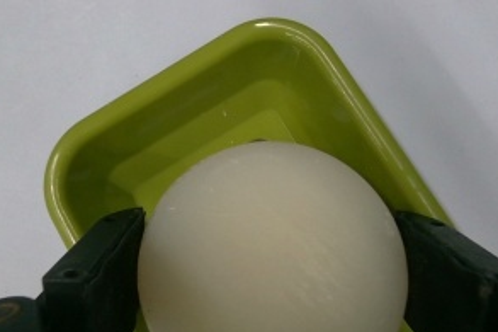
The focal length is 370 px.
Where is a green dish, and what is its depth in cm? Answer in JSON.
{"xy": [264, 85], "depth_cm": 12.3}
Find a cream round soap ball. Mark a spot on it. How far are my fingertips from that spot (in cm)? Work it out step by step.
Where the fingertips would meet: pixel (259, 225), depth ≈ 11.2 cm
Cream round soap ball: pixel (272, 259), depth ≈ 7.5 cm
Forward = object depth - fingertip depth = 7.5 - 11.2 = -3.7 cm
Right of the fingertips ≈ 0.0 cm
Down from the fingertips ≈ 0.5 cm
Total distance = sqrt(forward^2 + right^2 + down^2) = sqrt((-3.7)^2 + 0.0^2 + 0.5^2) = 3.7 cm
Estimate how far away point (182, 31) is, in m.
0.144
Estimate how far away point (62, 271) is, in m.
0.066
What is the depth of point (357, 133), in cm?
10.2
